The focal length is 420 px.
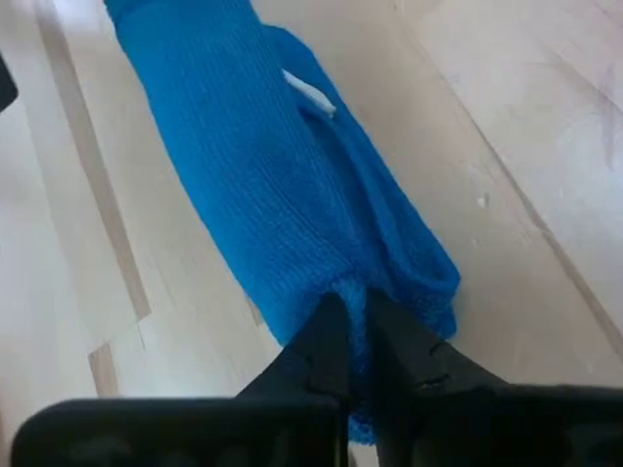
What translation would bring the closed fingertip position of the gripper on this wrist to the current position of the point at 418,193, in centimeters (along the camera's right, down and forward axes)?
(2.1, -2.9, 0.3)

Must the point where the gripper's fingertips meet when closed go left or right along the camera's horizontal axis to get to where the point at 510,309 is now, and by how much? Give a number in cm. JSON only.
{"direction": "right", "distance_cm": 3.9}

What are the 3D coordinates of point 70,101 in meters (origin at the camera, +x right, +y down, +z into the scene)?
(-0.110, -0.060, 0.190)

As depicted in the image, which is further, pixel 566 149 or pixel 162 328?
pixel 162 328

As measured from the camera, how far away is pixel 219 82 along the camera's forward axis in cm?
11.9

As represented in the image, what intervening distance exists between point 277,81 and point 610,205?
0.286 ft

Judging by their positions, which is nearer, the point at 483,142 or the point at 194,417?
the point at 194,417

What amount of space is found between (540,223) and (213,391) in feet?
0.35

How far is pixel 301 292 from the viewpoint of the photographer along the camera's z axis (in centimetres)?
10.1

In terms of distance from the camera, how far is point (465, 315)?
10.3 cm

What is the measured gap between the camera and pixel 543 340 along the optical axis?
0.10 metres

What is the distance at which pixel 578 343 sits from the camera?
0.09m

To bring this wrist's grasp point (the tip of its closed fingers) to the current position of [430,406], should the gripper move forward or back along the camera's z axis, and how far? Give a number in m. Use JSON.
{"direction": "back", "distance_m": 0.053}

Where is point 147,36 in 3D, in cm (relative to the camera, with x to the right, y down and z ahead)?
(-5.0, -5.9, 12.6)

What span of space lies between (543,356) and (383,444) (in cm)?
4.4

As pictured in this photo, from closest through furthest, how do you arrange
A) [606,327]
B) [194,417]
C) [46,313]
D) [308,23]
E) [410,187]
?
[194,417], [606,327], [410,187], [308,23], [46,313]

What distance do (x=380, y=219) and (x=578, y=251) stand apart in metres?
0.04

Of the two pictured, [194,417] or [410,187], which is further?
[410,187]

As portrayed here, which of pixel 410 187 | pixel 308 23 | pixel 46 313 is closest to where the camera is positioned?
pixel 410 187

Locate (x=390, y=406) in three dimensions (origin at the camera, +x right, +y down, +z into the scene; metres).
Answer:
(0.013, 0.029, 0.072)

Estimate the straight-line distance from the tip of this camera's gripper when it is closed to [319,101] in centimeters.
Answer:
5.7

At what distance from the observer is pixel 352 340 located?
0.291 ft

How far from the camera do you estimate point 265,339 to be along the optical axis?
0.13m

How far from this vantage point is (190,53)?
122 mm

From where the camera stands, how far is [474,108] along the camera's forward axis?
0.361 ft

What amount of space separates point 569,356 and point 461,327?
23mm
